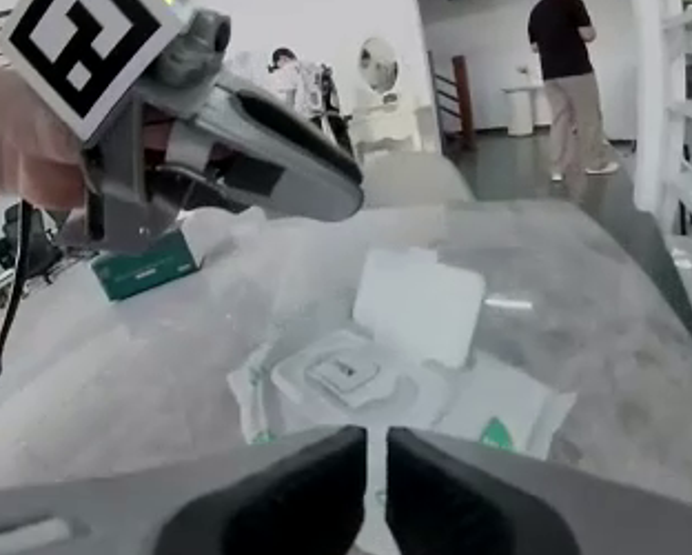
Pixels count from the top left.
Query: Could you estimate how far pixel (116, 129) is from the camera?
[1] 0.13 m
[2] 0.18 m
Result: 1
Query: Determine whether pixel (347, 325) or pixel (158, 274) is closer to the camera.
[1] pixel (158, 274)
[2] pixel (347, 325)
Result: 2
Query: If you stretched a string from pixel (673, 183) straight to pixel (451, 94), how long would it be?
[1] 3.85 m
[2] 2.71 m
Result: 1
